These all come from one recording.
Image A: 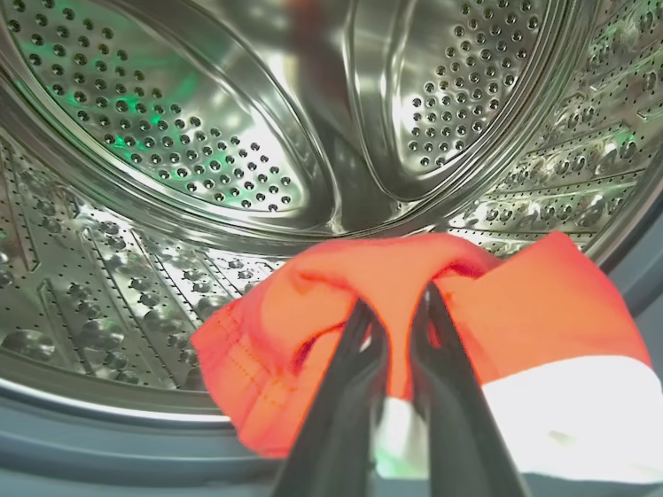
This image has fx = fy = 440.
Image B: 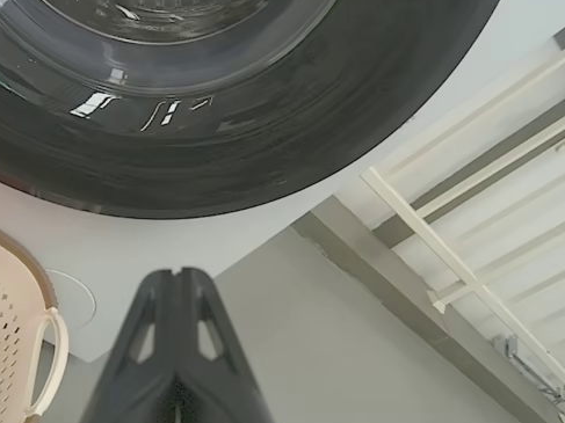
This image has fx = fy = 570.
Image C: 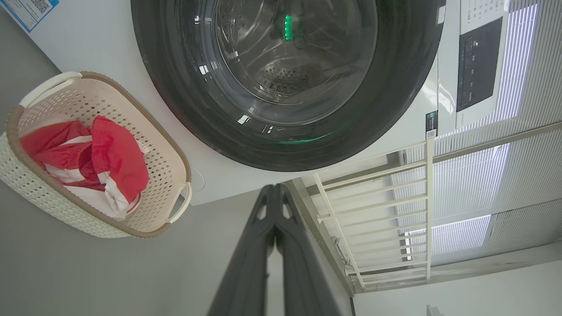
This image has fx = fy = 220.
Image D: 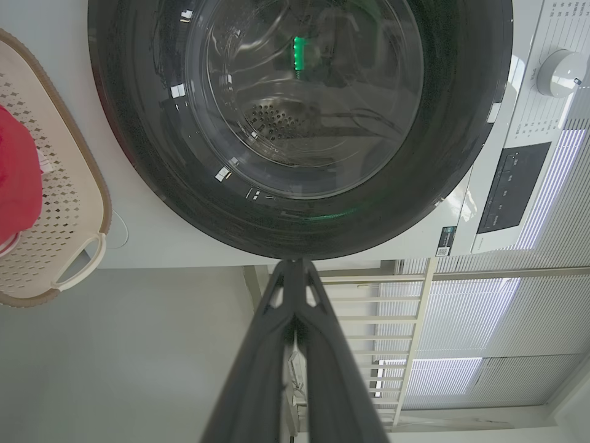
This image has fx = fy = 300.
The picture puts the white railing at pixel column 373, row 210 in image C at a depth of 1.812 metres.
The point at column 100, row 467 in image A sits 0.194 metres from the camera.
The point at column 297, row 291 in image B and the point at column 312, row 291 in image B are 0.077 metres apart.
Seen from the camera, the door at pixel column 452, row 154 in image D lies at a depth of 0.371 metres.
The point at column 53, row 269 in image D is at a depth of 0.386 metres.
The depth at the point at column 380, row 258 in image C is 2.231 metres.
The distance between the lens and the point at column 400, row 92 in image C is 0.362 metres.
